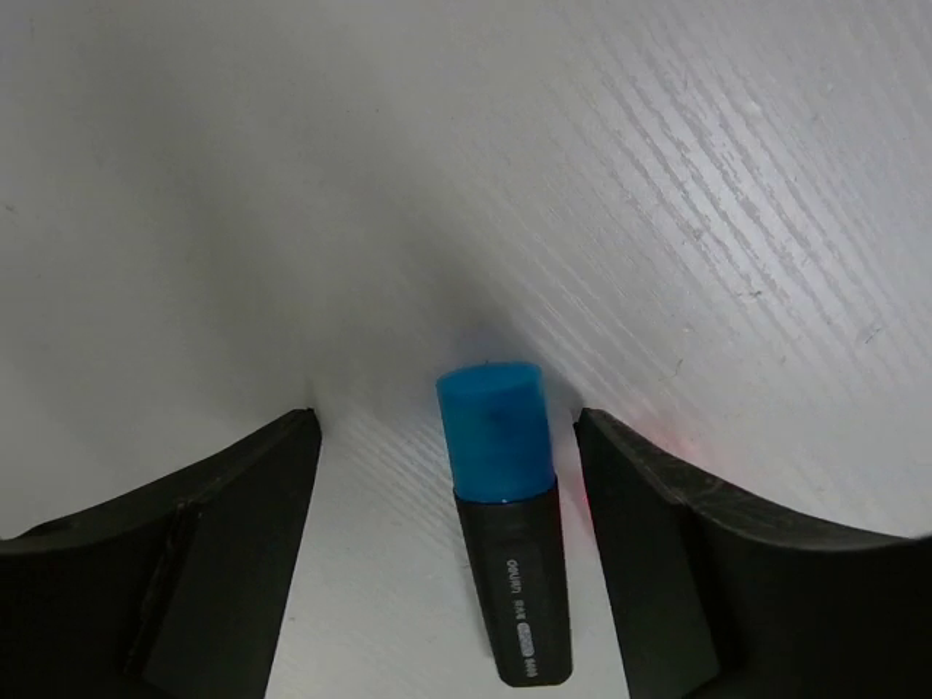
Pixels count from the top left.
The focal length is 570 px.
* **the blue-capped black marker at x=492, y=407 offset from gripper (L/R) (inches; count right as positive):** 0.4
* **the blue-capped black marker distance from viewpoint (inches):** 5.2
